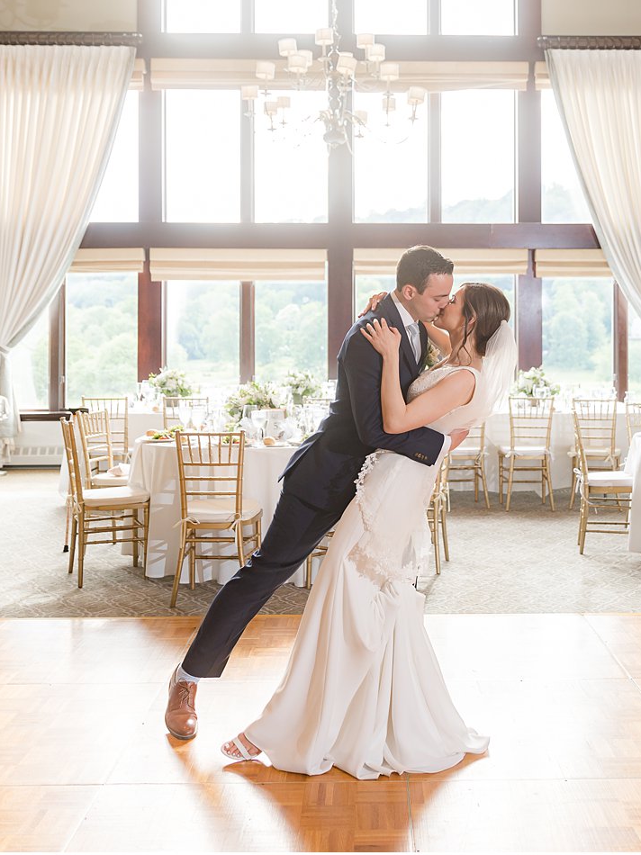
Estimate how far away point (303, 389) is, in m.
6.79
